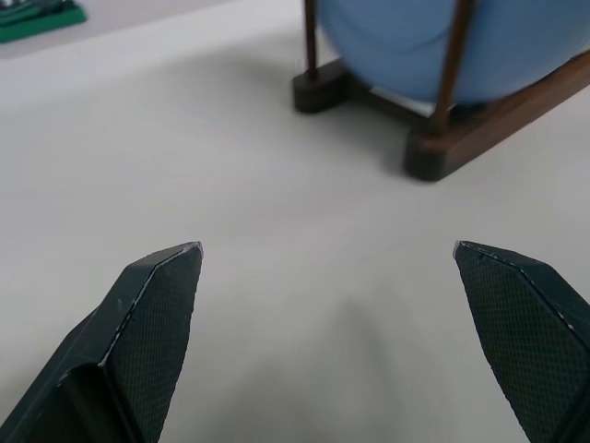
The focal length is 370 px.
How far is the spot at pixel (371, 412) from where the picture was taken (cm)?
That's 10.0 cm.
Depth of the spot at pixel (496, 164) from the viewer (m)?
That's 0.183 m.
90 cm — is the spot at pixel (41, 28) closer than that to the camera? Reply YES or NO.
YES
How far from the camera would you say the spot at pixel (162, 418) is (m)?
Around 0.072 m.
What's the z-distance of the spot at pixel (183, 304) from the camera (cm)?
The camera is 8.6 cm from the spot at pixel (183, 304).
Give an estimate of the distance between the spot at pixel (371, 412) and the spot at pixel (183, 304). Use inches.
2.3 in
